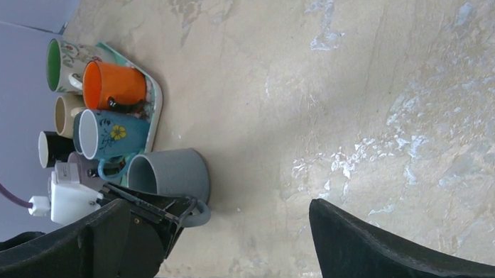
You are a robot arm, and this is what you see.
Which vertical direction in the image is the orange mug from the yellow flower? Answer up or down.
Up

Is the orange mug narrow enough for gripper fingers that max out at 200mm?
Yes

left or right: which way must the orange mug shift to be centred horizontally in the frame?
Right

